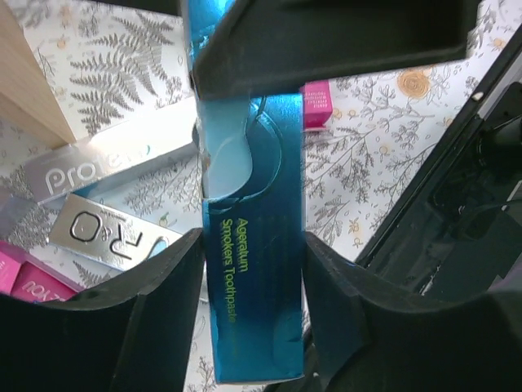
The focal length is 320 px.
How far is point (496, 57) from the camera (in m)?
0.40
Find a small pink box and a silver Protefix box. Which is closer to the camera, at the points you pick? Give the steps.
Small pink box: at (316, 91), depth ≈ 32.9 cm
Silver Protefix box: at (140, 146), depth ≈ 29.7 cm
Compare the depths: 29.7 < 32.9
Closer to the camera: silver Protefix box
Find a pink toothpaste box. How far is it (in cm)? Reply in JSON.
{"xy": [28, 279], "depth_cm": 28.2}
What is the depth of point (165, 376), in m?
0.09
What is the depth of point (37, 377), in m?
0.04
